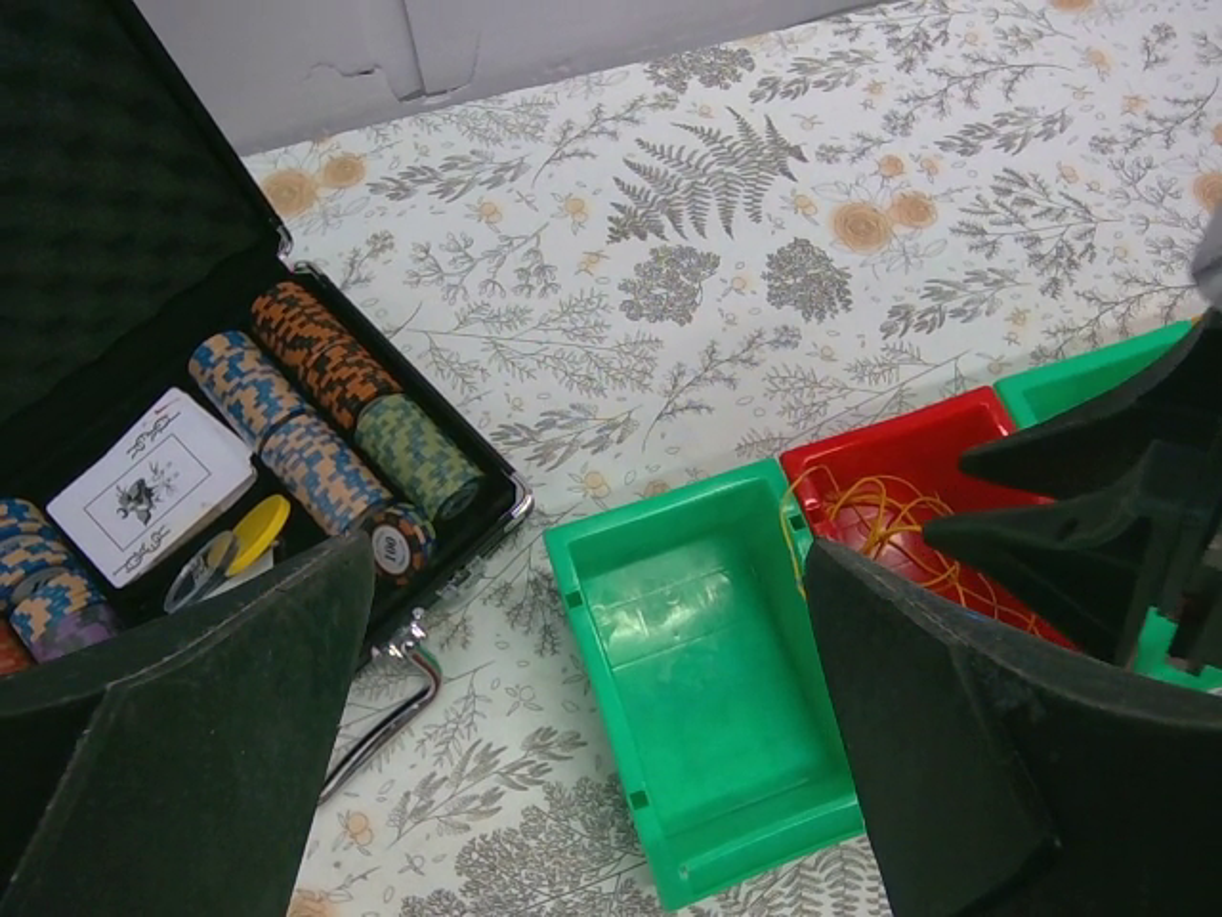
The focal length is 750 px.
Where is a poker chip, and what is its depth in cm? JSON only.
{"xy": [401, 440], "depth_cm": 39.7}
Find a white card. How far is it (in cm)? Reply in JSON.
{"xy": [176, 469], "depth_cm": 40.7}
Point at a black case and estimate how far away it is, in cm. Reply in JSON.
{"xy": [142, 243], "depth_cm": 39.2}
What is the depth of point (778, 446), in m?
0.450
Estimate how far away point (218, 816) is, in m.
0.091
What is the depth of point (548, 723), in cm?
39.7
